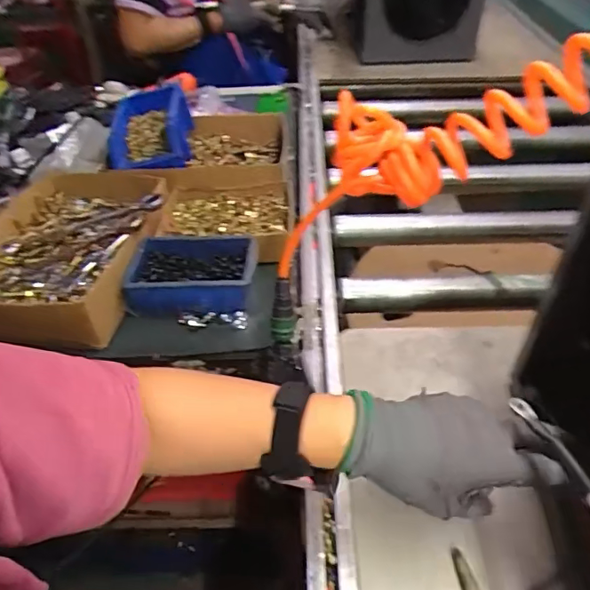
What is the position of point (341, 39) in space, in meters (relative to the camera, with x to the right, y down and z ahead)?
(0.114, -0.625, 1.234)

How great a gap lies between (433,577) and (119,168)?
593 mm

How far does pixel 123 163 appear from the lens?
692mm

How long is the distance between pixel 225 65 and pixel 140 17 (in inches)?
9.38

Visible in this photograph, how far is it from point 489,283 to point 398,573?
0.395m

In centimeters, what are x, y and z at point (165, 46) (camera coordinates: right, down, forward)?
(-29.4, -56.4, 114.6)

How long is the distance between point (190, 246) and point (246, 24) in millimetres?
769

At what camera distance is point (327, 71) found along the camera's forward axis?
1.220 m

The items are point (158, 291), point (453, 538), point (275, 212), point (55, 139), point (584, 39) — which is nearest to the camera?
point (584, 39)

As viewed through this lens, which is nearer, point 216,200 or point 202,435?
point 202,435

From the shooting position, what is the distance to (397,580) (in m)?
0.398

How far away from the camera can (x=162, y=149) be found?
71.5cm

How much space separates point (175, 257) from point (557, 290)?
1.342 ft

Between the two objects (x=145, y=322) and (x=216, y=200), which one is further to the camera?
(x=216, y=200)

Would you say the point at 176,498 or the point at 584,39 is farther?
the point at 176,498

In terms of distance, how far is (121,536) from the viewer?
3.427 feet

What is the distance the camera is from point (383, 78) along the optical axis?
1.262 m

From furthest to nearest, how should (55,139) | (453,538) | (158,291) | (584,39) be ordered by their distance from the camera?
(55,139), (158,291), (453,538), (584,39)

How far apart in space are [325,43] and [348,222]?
29.29 inches

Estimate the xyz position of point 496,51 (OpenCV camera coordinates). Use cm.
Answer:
(49.8, -60.3, 124.8)

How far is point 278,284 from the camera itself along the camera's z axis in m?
0.476

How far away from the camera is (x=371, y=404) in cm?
36.6

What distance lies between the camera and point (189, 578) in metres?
1.044
